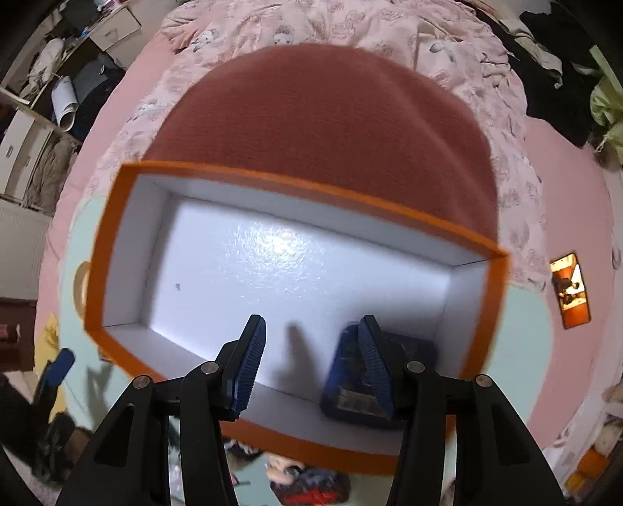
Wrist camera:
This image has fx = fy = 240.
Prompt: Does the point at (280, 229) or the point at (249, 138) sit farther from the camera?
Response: the point at (280, 229)

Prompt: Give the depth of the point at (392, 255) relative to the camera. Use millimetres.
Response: approx. 158 mm

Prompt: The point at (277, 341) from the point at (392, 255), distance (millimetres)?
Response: approx. 100 mm

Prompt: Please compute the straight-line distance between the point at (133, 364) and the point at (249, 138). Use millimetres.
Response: approx. 167 mm

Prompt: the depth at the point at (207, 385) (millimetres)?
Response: approx. 64 mm

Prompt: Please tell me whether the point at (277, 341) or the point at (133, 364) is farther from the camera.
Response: the point at (277, 341)

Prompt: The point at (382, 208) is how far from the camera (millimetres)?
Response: approx. 102 mm

